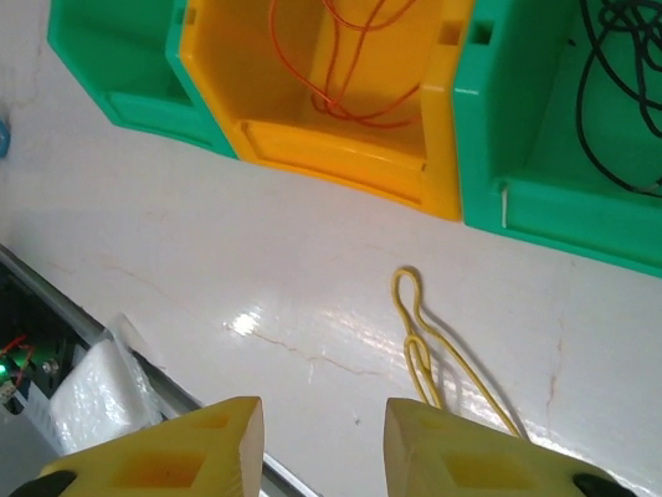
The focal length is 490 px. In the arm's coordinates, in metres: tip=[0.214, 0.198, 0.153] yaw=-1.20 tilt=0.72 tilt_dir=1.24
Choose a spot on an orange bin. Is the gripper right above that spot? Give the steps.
Orange bin: at (262, 106)
Where the gripper would land: (504, 317)
Error right in the picture ≈ -0.107 m
Error up in the picture ≈ 0.097 m
Picture right, in the arm's axes = (cos(yaw), sin(yaw)) = (cos(-1.20), sin(-1.20)) = (0.362, -0.932)
Picture up, in the arm's axes = (-sin(yaw), cos(yaw)) = (0.932, 0.362)
Move = error right × picture right + error up × picture up = -0.107 × (0.362, -0.932) + 0.097 × (0.932, 0.362) = (0.052, 0.135) m
Target = tip + move = (0.214, 0.198) + (0.052, 0.135) = (0.266, 0.333) m
Distance to move = √(0.052² + 0.135²) = 0.145 m
Lined up (within 0.02 m)? 0.145 ≥ 0.02, so no
